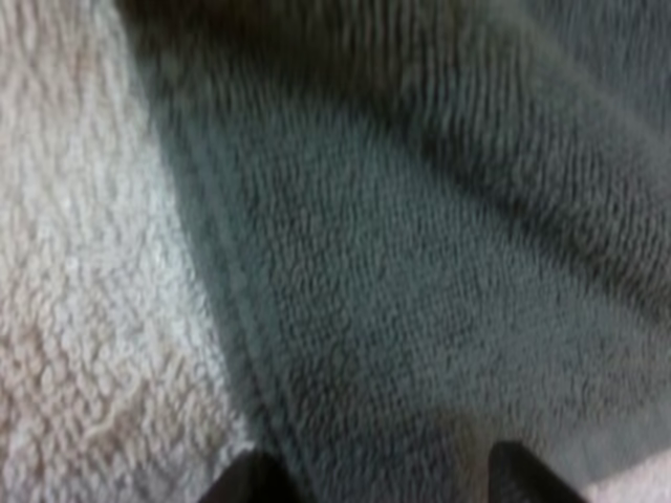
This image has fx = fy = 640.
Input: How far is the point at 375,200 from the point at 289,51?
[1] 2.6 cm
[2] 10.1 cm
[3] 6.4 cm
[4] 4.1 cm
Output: 1
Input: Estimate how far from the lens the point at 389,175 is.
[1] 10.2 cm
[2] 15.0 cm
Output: 1
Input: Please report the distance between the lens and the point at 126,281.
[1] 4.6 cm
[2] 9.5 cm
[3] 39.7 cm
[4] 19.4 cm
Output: 2
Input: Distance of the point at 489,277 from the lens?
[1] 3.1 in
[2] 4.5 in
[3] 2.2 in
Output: 2
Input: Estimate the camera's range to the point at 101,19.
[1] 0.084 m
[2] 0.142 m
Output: 1
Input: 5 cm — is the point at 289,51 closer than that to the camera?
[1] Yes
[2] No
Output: 2
